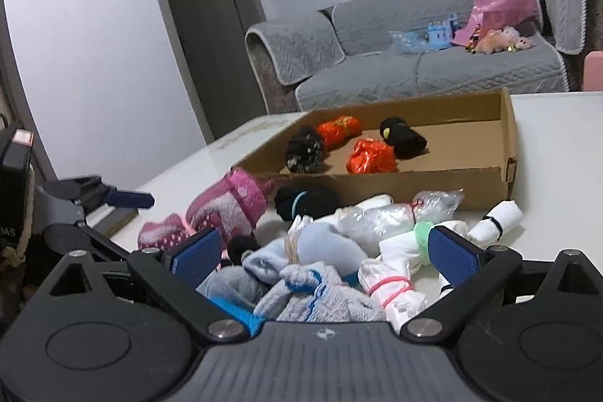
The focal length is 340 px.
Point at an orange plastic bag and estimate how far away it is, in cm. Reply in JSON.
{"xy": [371, 156], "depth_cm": 37.4}
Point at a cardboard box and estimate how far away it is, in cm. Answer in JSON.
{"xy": [468, 132], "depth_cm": 42.0}
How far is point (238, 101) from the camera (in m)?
2.587
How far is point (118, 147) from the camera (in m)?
1.416
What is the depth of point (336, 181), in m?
0.334
